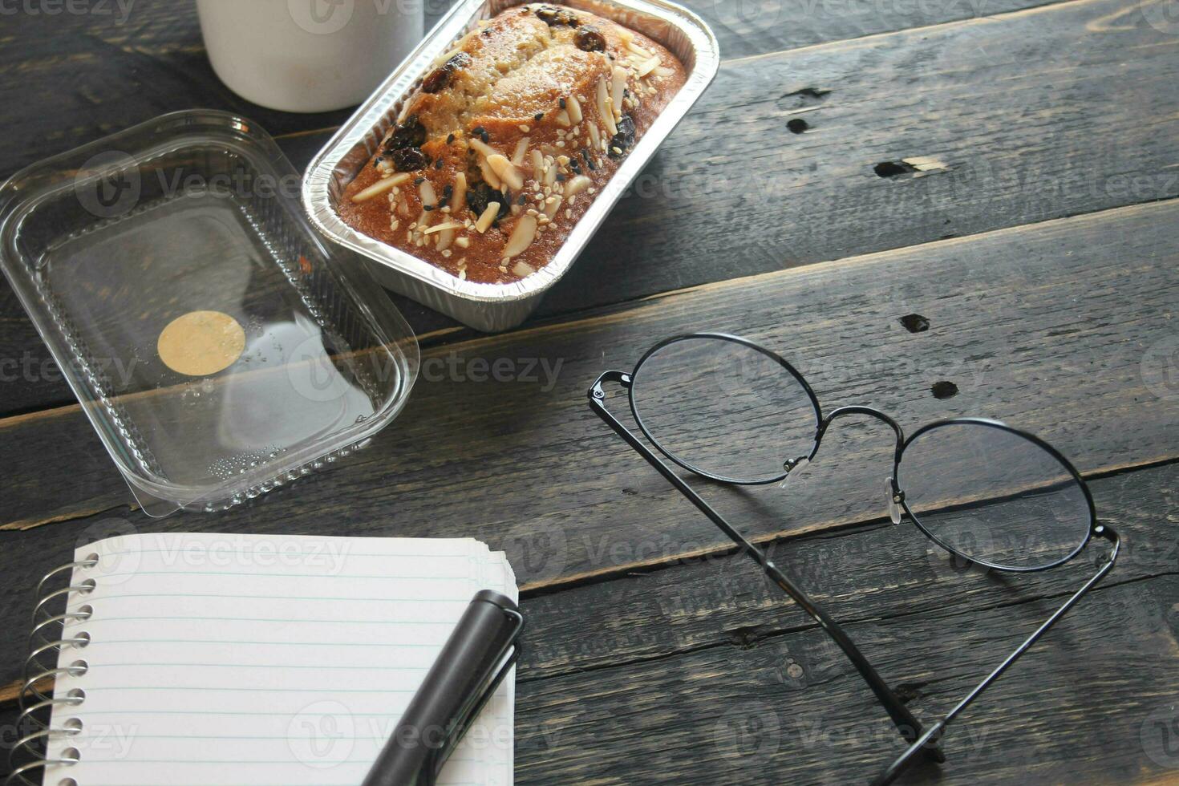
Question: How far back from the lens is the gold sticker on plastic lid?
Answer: around 0.373 m

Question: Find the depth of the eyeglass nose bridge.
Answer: around 0.356 m

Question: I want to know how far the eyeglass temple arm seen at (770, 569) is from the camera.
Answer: around 0.317 m

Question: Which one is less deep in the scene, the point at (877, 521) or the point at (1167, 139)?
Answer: the point at (877, 521)

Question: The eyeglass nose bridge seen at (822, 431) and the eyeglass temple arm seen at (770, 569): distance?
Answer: around 0.053 m

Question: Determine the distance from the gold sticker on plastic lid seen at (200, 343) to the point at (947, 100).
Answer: around 0.236 m

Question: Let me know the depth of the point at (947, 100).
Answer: around 0.425 m

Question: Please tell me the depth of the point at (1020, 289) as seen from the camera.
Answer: around 0.389 m

